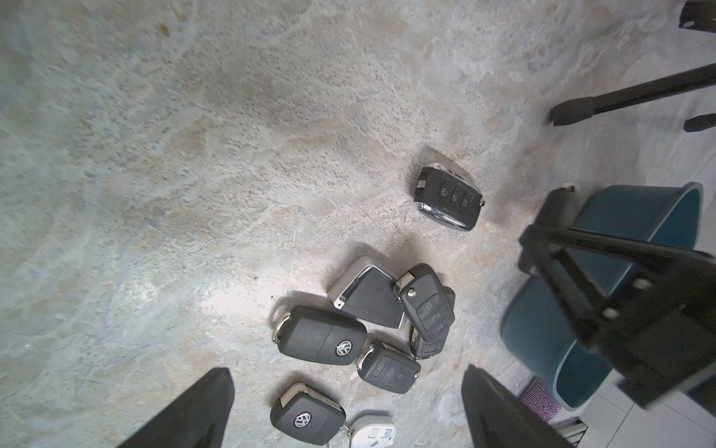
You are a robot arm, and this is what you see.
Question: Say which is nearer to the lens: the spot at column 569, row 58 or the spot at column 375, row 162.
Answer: The spot at column 375, row 162.

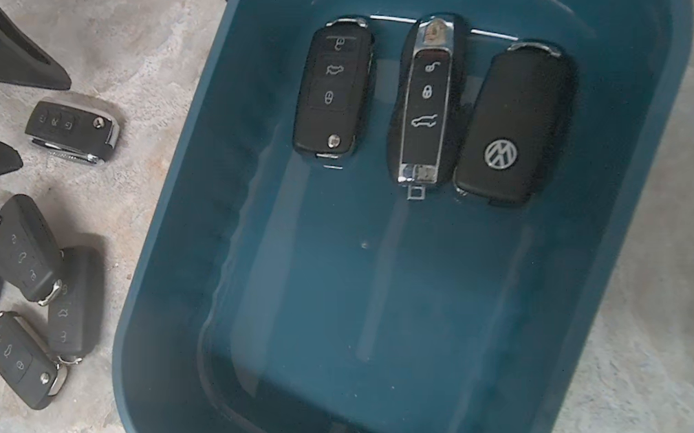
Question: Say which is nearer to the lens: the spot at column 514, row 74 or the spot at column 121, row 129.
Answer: The spot at column 514, row 74.

